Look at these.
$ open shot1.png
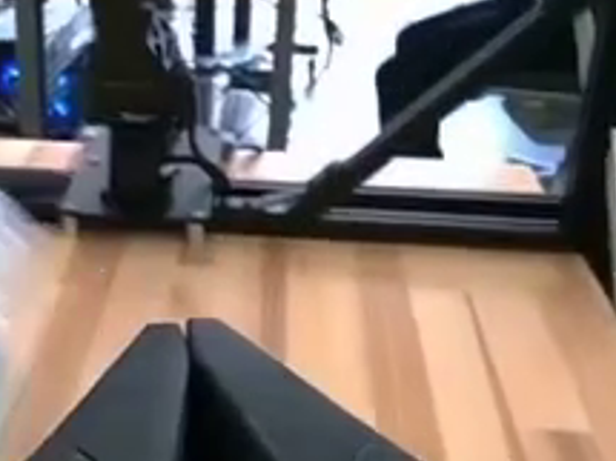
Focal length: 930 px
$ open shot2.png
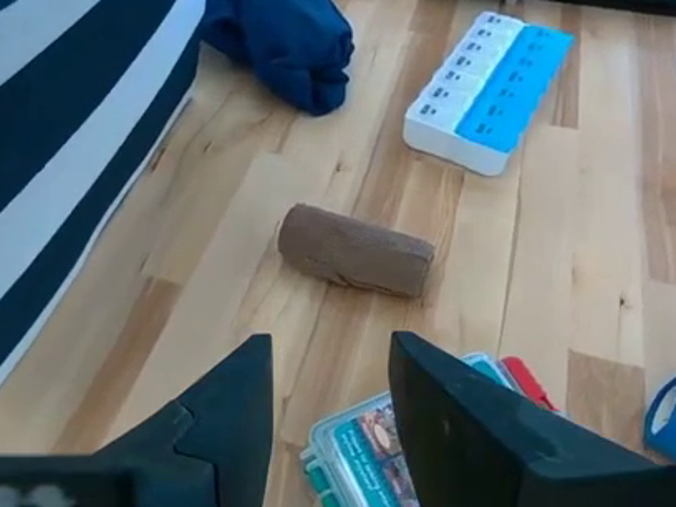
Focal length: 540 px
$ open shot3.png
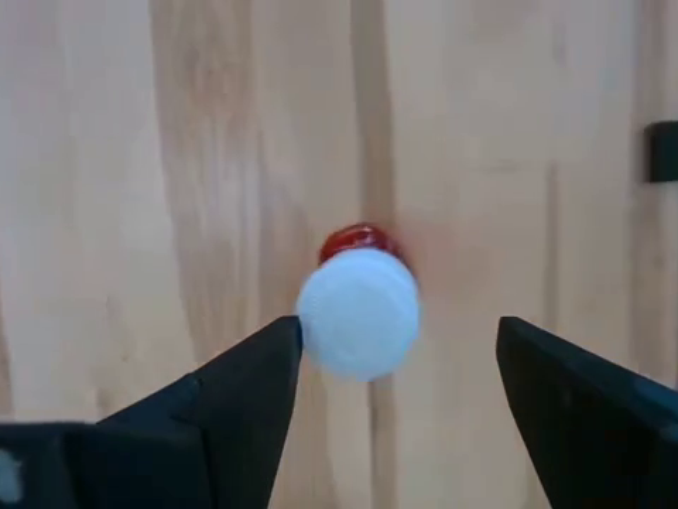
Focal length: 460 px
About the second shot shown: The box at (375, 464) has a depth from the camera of 0.270 meters.
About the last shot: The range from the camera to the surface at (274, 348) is 0.088 meters.
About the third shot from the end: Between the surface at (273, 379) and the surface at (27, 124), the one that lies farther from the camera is the surface at (27, 124).
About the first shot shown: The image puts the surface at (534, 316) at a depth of 0.722 meters.
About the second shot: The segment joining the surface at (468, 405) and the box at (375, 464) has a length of 0.213 meters.
